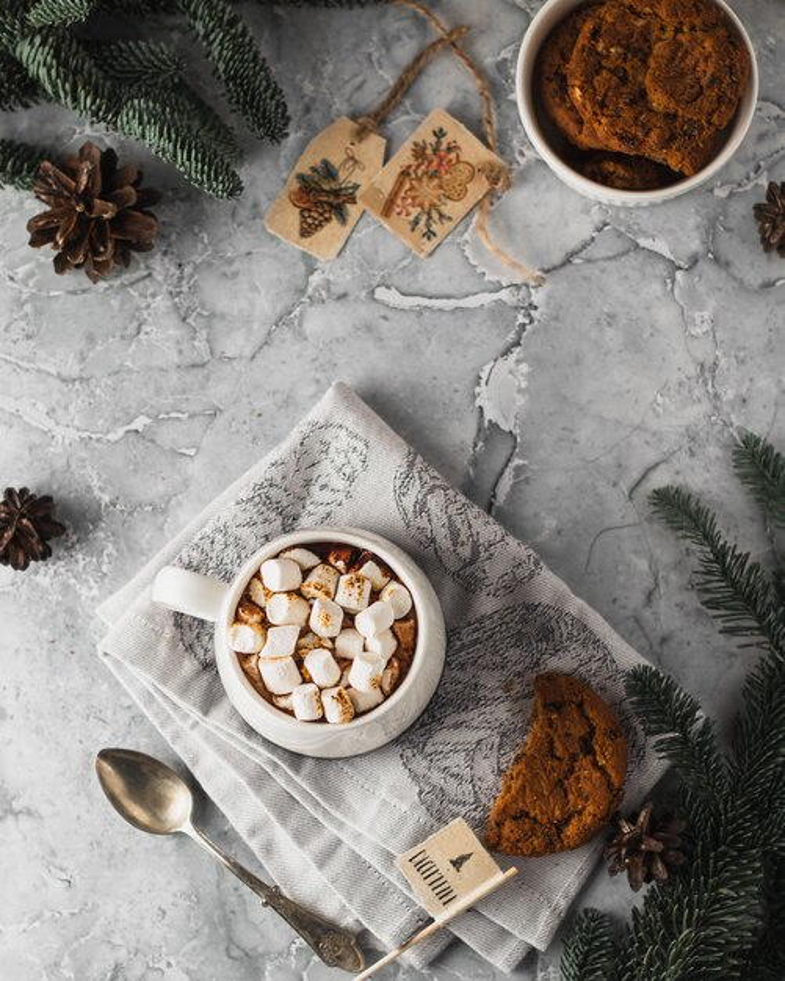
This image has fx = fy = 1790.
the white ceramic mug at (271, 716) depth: 721mm
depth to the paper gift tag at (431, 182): 823mm
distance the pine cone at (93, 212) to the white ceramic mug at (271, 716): 243mm
